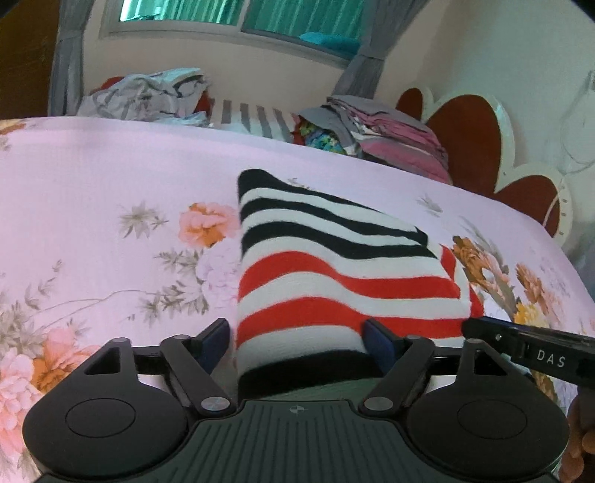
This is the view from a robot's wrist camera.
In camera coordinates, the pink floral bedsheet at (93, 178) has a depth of 22 cm.
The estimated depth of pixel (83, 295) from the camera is 15 cm.
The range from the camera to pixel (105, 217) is 20 cm.
